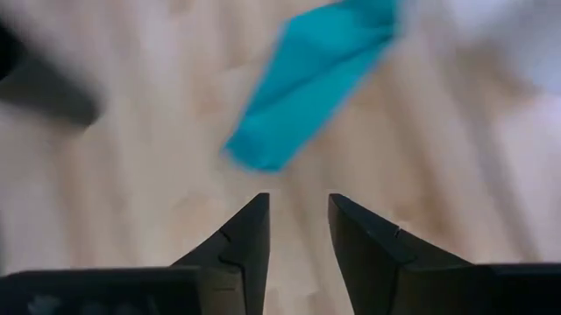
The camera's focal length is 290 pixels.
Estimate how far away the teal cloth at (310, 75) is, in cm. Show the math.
Physical size ≈ 10.7 cm
Opposite edges: (277, 48), (342, 102)
Size in pixels = √((342 - 277)² + (102 - 48)²) = 85 px
Depth = focal length · physical size / size in pixels = 290 · 10.7 / 85 = 36.5 cm
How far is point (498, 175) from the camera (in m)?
0.366
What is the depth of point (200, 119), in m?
0.348
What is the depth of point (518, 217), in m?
0.359
